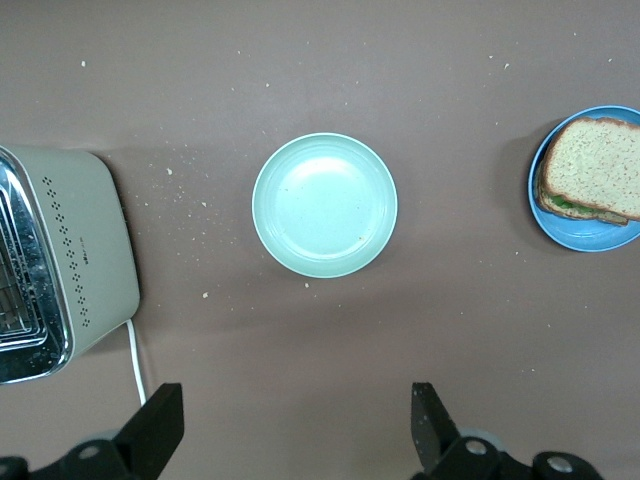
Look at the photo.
What's the fingertip-to-target distance if the target is the toaster? Tell me briefly. Answer: It's 35.1 centimetres.
What's the fingertip-to-target distance if the target is the blue plate near <325, 199>? Tell me briefly. Answer: It's 40.1 centimetres.
